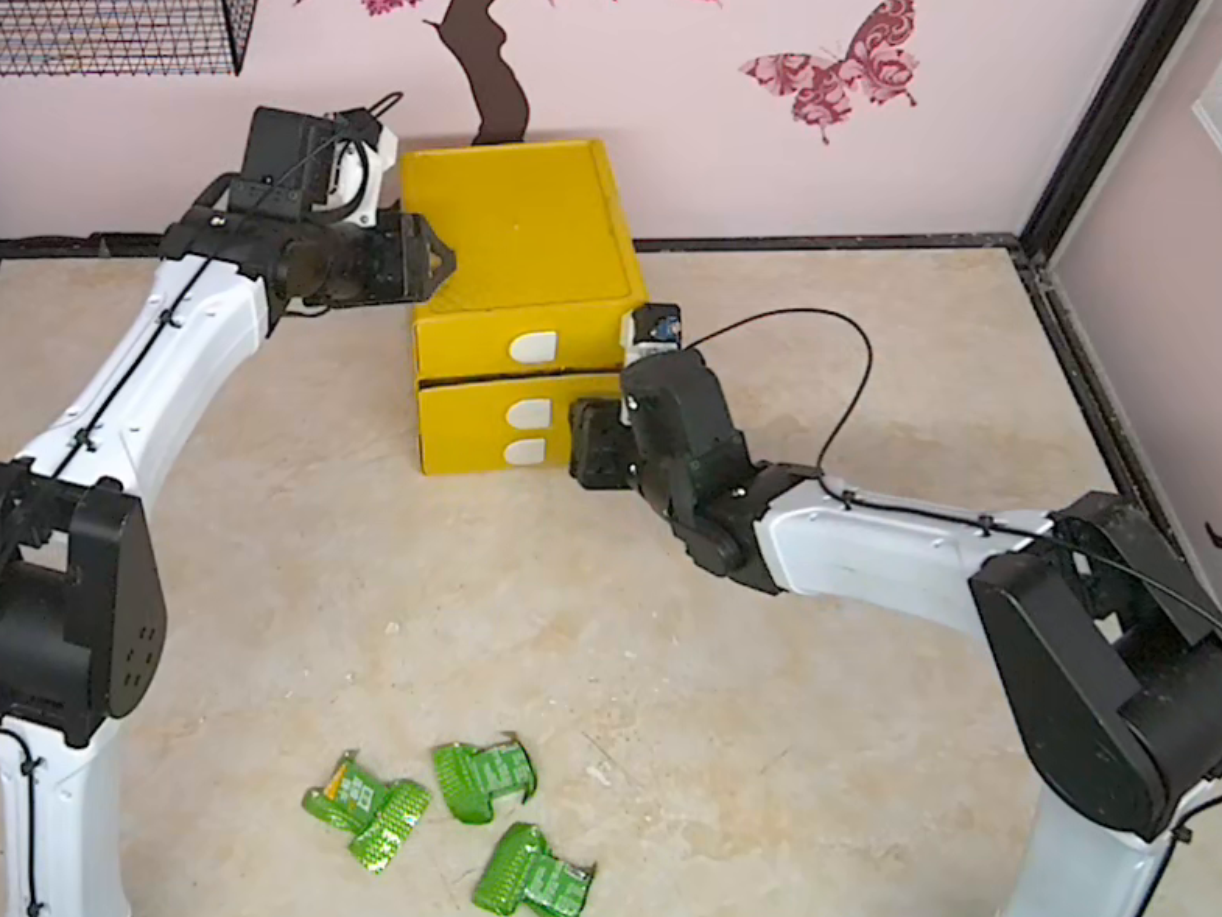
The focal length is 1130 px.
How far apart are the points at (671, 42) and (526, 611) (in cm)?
56.2
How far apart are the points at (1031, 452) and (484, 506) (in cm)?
52.1
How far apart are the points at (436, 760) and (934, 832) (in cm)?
37.7
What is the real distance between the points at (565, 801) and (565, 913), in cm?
8.2
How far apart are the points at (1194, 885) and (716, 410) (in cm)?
51.3
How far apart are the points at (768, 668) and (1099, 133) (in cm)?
65.0
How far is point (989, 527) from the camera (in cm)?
55.8
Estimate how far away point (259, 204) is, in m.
0.740
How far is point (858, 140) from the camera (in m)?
1.183
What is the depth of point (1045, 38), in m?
1.109
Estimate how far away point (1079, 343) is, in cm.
121.0
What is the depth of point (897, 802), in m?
0.862
